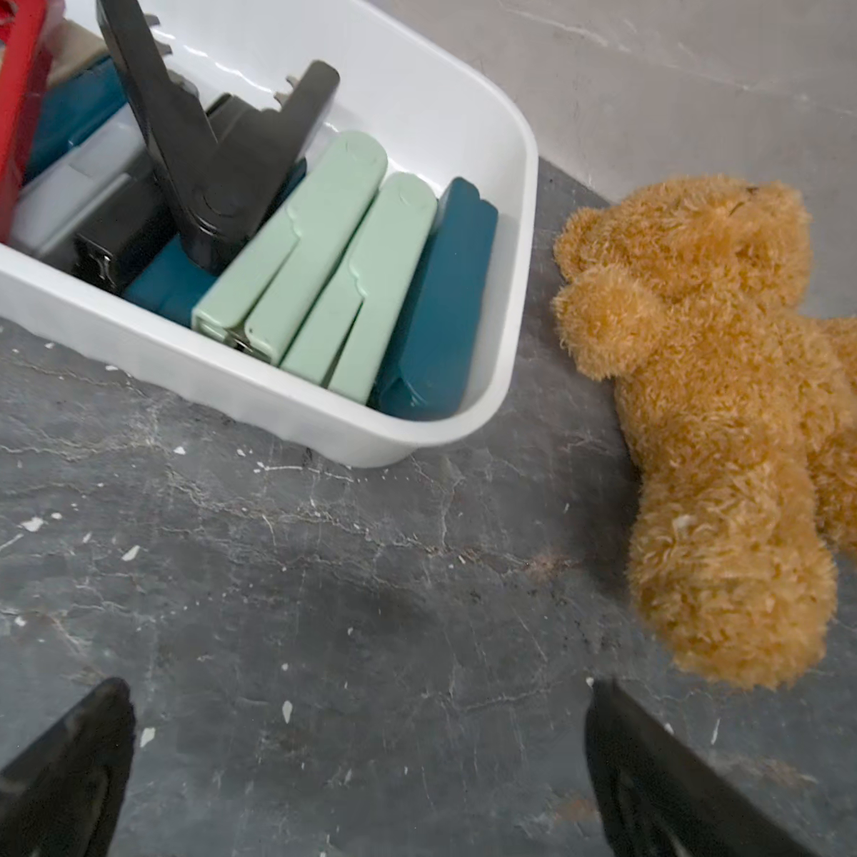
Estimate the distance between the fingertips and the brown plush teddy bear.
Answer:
I estimate 26 cm.
